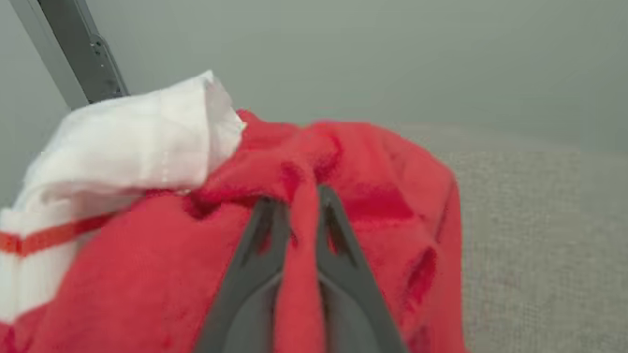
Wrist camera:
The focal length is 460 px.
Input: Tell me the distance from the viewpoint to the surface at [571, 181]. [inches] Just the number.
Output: 10.3
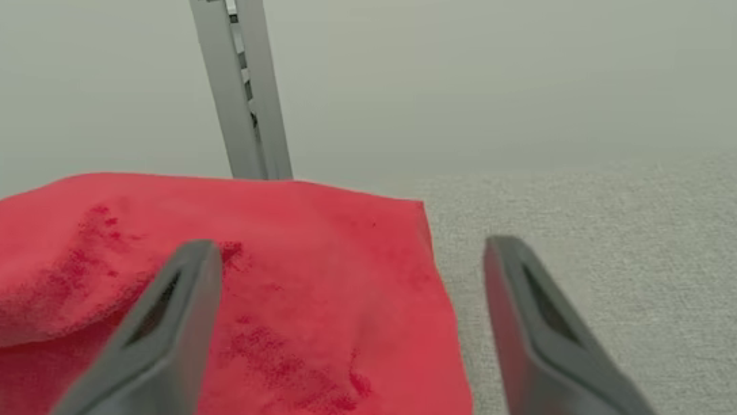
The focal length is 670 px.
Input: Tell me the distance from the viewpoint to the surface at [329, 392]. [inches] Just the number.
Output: 8.3
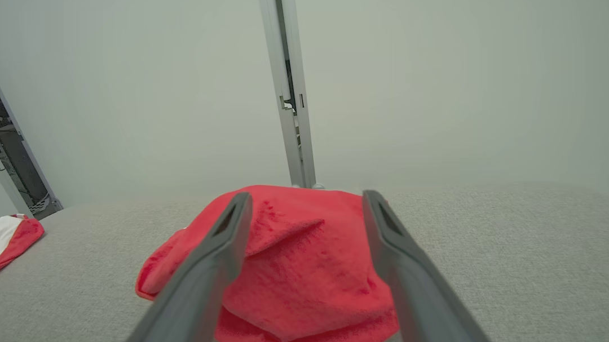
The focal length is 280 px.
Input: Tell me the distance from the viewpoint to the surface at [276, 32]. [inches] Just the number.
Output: 26.9
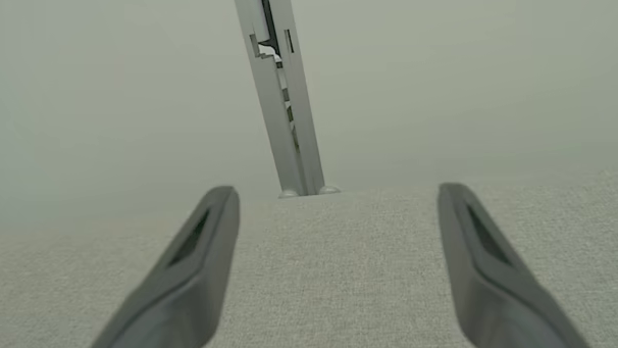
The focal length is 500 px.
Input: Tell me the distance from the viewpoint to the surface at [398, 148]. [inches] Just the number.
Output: 31.2
